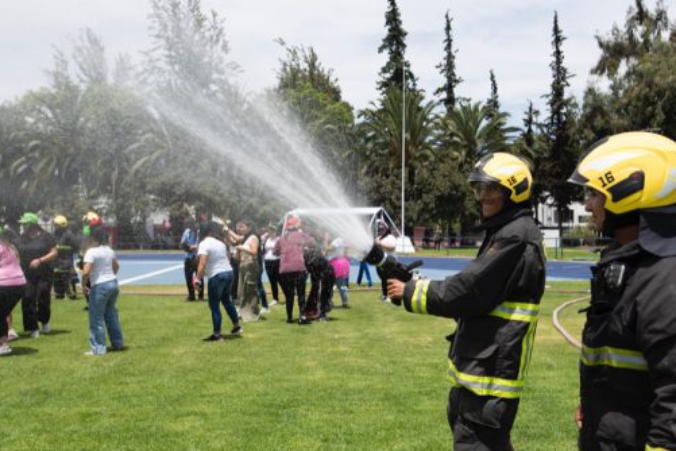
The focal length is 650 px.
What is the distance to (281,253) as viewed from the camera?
1372 centimetres

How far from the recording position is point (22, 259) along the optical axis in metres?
12.7

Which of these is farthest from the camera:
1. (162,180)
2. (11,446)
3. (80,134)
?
(80,134)

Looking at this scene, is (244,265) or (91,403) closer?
(91,403)

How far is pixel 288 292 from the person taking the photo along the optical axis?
45.6ft

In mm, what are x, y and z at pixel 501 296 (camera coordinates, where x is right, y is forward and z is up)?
(969, 3823, -421)

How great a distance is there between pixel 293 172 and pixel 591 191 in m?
11.1

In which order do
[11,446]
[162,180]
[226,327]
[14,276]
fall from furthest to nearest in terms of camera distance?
[162,180] → [226,327] → [14,276] → [11,446]

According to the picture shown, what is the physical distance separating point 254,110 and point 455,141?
31220mm

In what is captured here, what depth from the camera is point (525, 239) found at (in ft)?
12.6

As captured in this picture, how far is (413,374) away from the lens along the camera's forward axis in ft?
29.5

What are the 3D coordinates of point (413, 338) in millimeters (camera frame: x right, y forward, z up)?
(1402, 11982, -2088)

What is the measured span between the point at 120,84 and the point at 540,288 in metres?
51.2

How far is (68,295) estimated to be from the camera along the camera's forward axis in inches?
748

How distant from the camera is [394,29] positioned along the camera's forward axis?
59.6 m

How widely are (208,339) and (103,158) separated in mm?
48532

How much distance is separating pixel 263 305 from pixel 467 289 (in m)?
12.9

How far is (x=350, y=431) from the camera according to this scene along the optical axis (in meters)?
6.57

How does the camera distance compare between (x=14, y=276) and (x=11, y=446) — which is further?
(x=14, y=276)

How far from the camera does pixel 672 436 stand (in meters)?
2.23

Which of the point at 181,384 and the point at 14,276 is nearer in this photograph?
the point at 181,384

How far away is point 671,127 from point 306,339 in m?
39.6

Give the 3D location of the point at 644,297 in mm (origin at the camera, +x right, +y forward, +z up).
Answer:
(1138, 2375, -268)
